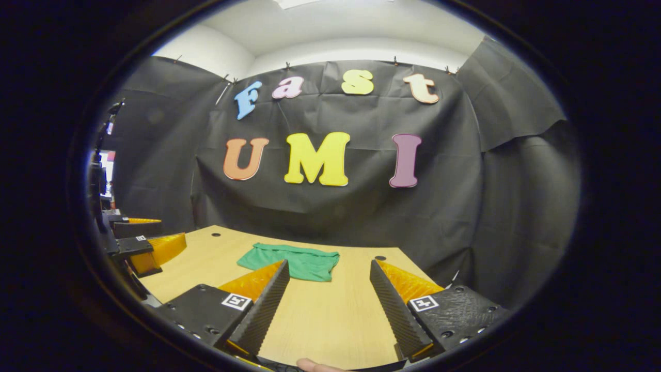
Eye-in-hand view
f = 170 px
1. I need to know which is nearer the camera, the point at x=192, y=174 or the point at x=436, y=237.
the point at x=436, y=237
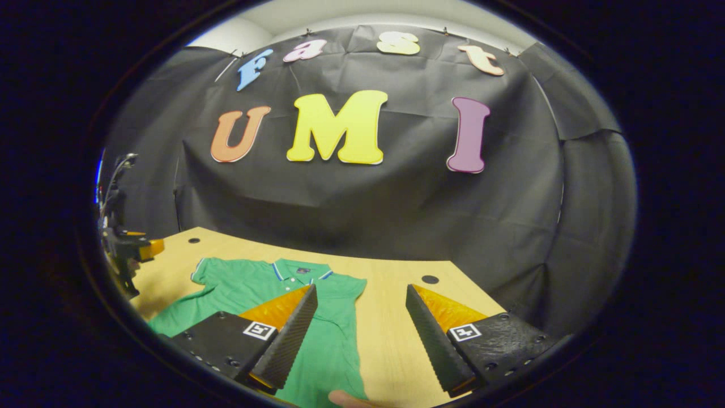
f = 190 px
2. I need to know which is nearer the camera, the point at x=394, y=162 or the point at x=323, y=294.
the point at x=323, y=294
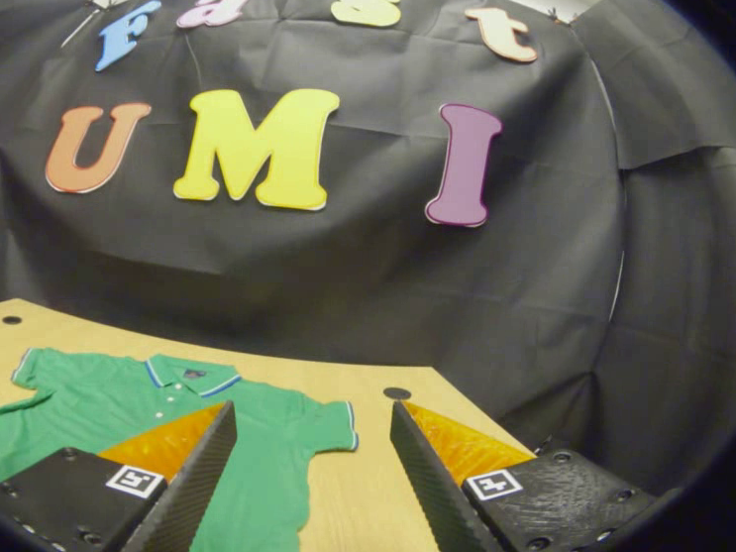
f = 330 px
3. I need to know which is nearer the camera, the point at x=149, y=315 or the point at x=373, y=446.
the point at x=373, y=446
